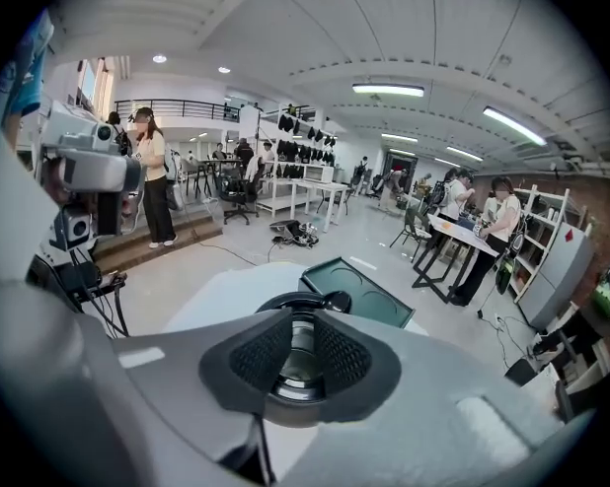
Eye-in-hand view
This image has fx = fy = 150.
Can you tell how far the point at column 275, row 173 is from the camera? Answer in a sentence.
Measured from the camera, the point at column 275, row 173 is 2.47 m away.

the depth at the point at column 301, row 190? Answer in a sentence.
Looking through the camera, the point at column 301, row 190 is about 4.08 m away.

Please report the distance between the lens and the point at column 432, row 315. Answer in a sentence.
The estimated depth of the point at column 432, row 315 from the camera is 1.11 m.

